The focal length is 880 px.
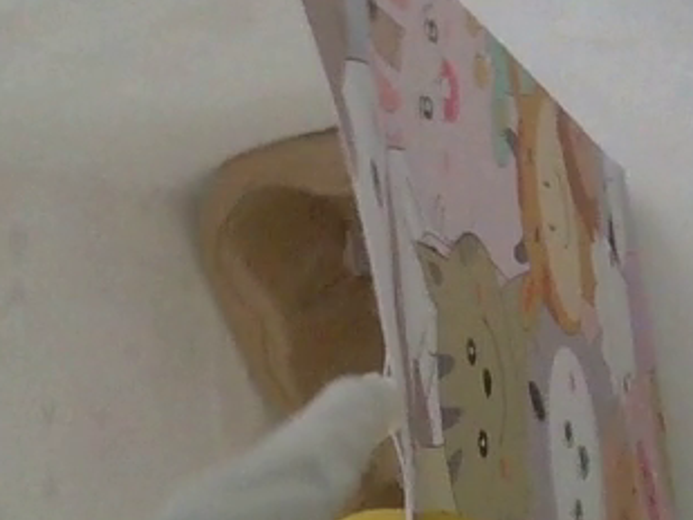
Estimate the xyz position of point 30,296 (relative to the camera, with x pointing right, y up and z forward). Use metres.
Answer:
(-0.098, -0.011, 0.280)

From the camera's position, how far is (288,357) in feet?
0.94

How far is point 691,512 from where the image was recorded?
0.32 meters

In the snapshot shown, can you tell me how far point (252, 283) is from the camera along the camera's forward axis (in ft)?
0.91

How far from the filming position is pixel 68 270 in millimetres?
282

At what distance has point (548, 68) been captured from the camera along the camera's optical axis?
0.37m

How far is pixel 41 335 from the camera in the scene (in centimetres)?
28.0

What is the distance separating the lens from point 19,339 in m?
0.28

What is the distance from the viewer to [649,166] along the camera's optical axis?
34.3 centimetres

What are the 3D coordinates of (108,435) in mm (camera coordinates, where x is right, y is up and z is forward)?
(-74, -55, 282)

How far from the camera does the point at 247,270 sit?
0.904 feet
